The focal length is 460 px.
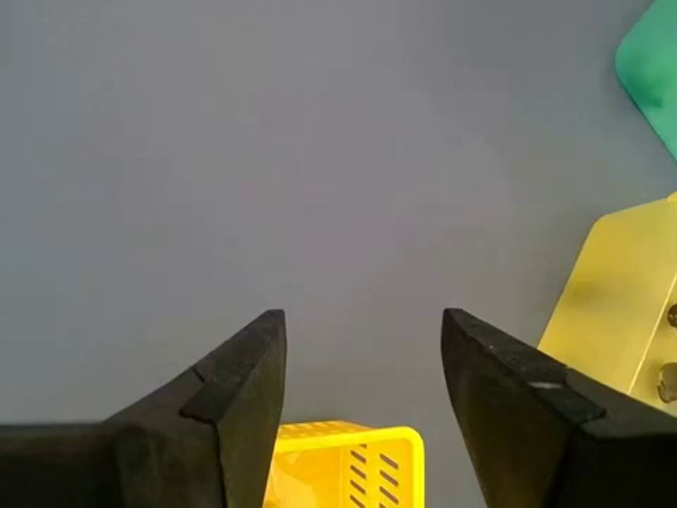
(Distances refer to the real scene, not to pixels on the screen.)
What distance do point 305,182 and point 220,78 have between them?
62mm

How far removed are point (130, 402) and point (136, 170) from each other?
10.2 cm

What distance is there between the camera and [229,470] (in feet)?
0.20

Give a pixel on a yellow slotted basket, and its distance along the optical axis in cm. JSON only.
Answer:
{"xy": [342, 464], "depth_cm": 22.4}

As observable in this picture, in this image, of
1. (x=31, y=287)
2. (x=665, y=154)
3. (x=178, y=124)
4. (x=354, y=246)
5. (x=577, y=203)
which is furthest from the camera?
(x=665, y=154)

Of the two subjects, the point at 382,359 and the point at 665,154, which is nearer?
the point at 382,359

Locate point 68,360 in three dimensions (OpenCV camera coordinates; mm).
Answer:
(-114, 45, 189)

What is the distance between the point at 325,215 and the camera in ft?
0.74

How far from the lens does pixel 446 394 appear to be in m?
0.25

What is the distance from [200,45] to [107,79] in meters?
0.04

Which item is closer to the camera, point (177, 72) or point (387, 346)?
point (177, 72)

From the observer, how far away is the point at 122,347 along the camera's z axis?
0.643ft

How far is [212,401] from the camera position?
0.204ft

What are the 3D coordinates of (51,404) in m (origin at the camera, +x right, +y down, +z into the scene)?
(-0.120, 0.063, 0.187)

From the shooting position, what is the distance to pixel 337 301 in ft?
0.75

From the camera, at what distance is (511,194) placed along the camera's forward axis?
0.26m

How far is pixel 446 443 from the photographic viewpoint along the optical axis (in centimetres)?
24.5

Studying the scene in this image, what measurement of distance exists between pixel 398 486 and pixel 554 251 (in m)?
0.16
